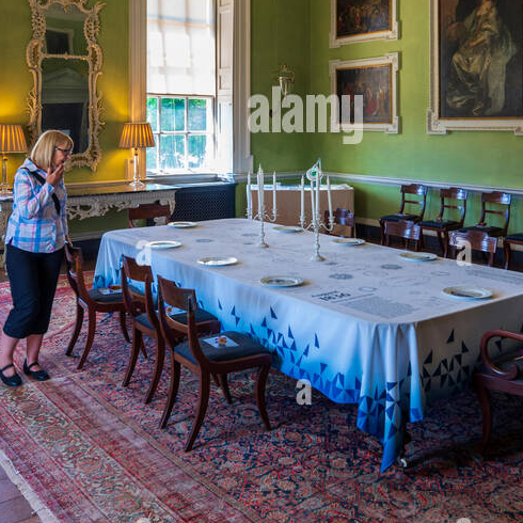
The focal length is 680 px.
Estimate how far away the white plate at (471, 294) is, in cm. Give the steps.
Endpoints: (443, 291), (493, 295)
Physical span ≈ 26.7 cm
Apparent span = √((493 - 443)² + (295 - 291)²) = 50 px
Distance = focal length × physical span / apparent span = 680 × 26.7 / 50 = 363.1 cm
